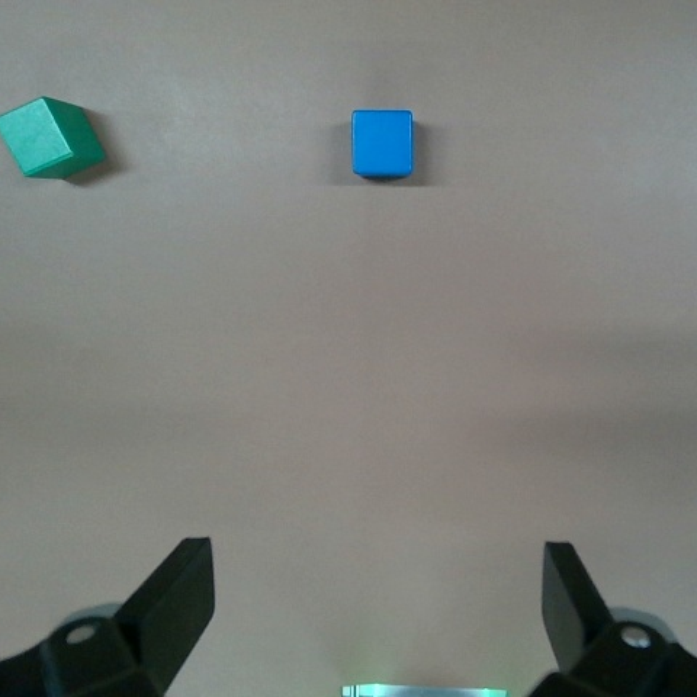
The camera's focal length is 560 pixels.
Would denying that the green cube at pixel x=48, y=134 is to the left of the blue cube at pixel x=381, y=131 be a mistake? Yes.
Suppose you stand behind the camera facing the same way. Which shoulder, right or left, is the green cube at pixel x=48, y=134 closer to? Left.
